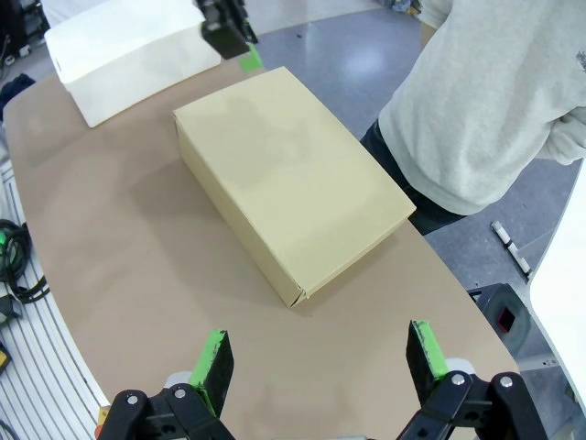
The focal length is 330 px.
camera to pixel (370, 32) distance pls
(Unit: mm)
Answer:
2437 mm.
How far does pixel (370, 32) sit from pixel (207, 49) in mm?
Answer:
2383 mm.
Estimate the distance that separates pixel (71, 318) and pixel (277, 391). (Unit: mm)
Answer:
347 mm.
